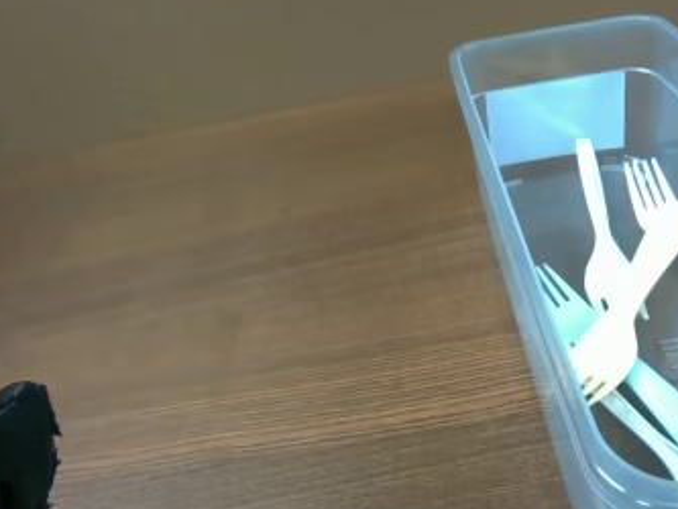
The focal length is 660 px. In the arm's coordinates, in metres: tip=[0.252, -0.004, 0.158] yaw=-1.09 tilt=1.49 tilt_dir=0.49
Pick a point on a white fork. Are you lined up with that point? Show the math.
White fork: pixel (646, 180)
Where the gripper would land if lowered vertically: below the picture
Offset right in the picture ≈ 0.146 m
Offset up in the picture ≈ 0.293 m
Picture right, in the arm's axes = (cos(yaw), sin(yaw)) = (cos(-1.09), sin(-1.09)) = (0.462, -0.887)
Picture up, in the arm's axes = (-sin(yaw), cos(yaw)) = (0.887, 0.462)
Move = offset right · picture right + offset up · picture up = 0.146 · (0.462, -0.887) + 0.293 · (0.887, 0.462) = (0.327, 0.006) m
Goal = tip + move = (0.252, -0.004) + (0.327, 0.006) = (0.579, 0.002) m
Length of the move = √(0.327² + 0.006²) = 0.327 m
Lined up (within 0.02 m)? 0.327 ≥ 0.02, so no
